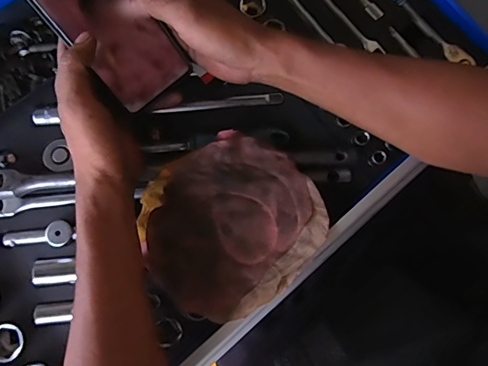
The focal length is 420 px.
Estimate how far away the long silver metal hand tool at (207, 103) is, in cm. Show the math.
Edges: (149, 109), (283, 97)
True size across the view ≈ 14.1 cm
Apparent size = √((283 - 149)² + (109 - 97)²) = 135 px
Distance from the camera = focal length × true size / apparent size = 420 × 14.1 / 135 = 43.9 cm
